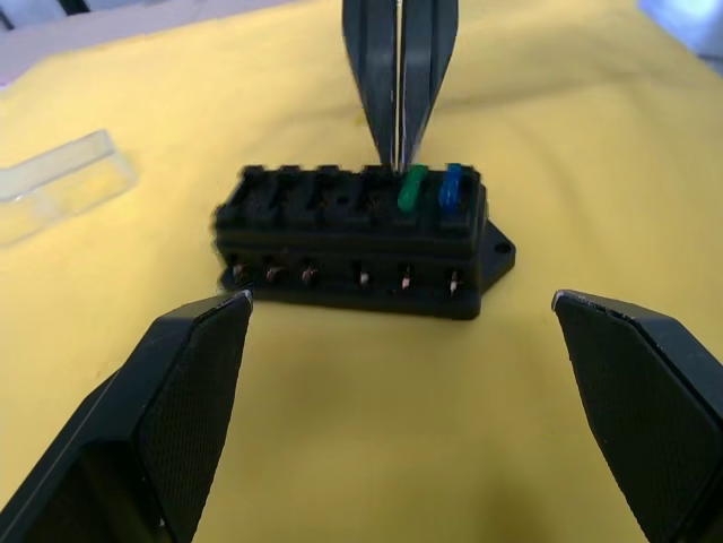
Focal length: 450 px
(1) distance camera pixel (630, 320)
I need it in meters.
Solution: 0.074
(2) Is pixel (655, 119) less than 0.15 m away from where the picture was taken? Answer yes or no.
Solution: no
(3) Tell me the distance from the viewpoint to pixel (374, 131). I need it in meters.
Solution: 0.144
